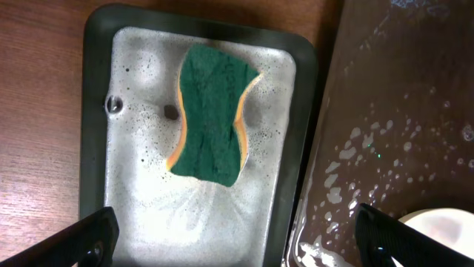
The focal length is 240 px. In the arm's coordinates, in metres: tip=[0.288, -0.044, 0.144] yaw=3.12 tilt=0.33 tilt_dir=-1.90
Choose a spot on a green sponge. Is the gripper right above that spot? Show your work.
Green sponge: pixel (208, 158)
Spot straight below the gripper: (223, 152)
Gap right in the image ≈ -0.013 m
Gap up in the image ≈ -0.005 m
Image right, in the arm's axes = (cos(yaw), sin(yaw)) = (cos(3.12), sin(3.12)) = (-1.000, 0.022)
Image up, in the arm's axes = (-sin(yaw), cos(yaw)) = (-0.022, -1.000)
Move = gap right * image right + gap up * image up = -0.013 * (-1.000, 0.022) + (-0.005) * (-0.022, -1.000) = (0.013, 0.005) m
New position = tip + move = (0.288, -0.044) + (0.013, 0.005) = (0.301, -0.039) m
Length of the move = sqrt(0.013^2 + 0.005^2) = 0.014 m
Lined up (within 0.02 m)? 0.014 < 0.02, so yes
